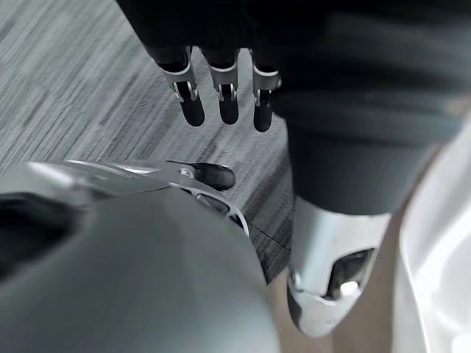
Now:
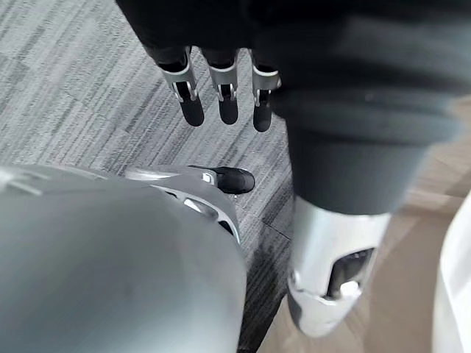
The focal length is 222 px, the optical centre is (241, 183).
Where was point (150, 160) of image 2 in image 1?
[126, 155]
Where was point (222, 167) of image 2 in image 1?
[201, 163]
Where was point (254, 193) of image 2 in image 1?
[234, 190]
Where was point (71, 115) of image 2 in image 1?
[43, 107]
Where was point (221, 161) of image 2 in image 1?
[201, 157]
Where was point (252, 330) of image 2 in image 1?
hidden
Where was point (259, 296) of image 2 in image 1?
hidden
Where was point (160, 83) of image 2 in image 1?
[136, 76]
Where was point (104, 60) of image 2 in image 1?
[79, 52]
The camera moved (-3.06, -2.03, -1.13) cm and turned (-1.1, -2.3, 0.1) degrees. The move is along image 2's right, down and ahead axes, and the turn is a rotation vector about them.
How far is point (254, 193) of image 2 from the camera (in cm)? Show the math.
Match in image 1: (234, 190)
Lens distortion: small
Corrected for the turn = (234, 190) rotated by (1.1, 2.3, -0.1) degrees = (243, 186)
Disparity in x = 243 - 254 = -11 px
Pixels from centre = 243 - 241 = 2 px
Depth = (focal length × move right - pixels from centre × move ahead) / disparity = (222 × (-3.06) - 2 × (-1.13)) / (-11) = (-679.32 - (-2.26)) / (-11) = -677.06 / (-11) = 61.6 cm
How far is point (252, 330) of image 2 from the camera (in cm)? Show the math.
Match in image 1: hidden, so can't triangulate
Depth by eye ≈ 63.8 cm
